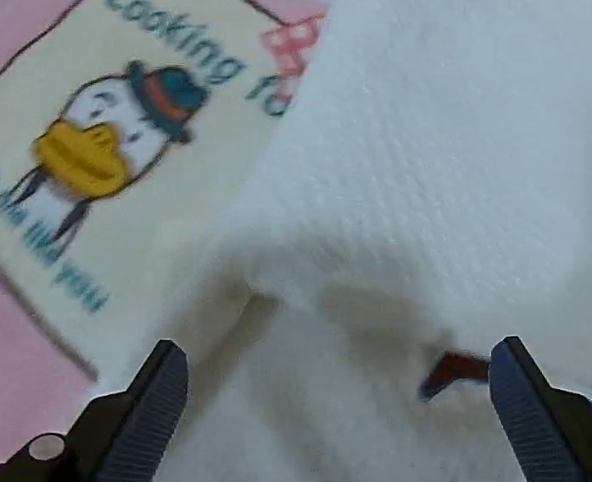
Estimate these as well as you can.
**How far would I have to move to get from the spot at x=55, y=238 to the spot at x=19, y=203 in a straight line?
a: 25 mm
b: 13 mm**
a

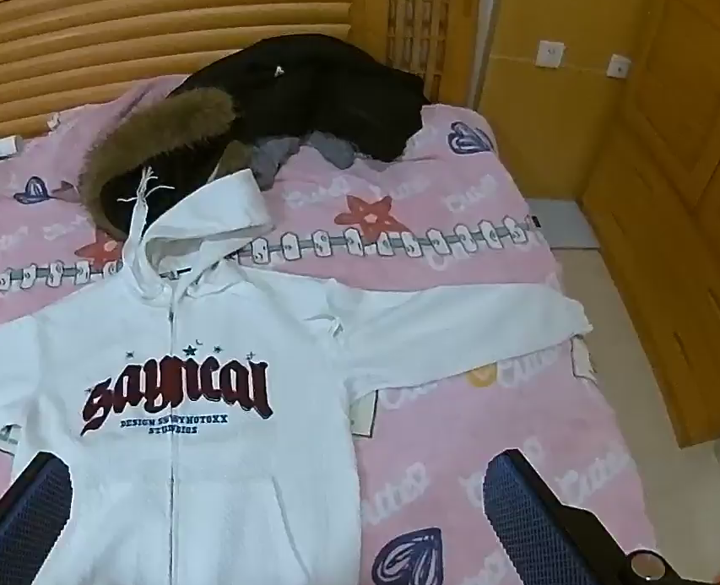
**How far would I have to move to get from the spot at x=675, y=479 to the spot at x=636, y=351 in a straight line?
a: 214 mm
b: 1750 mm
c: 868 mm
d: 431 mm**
d

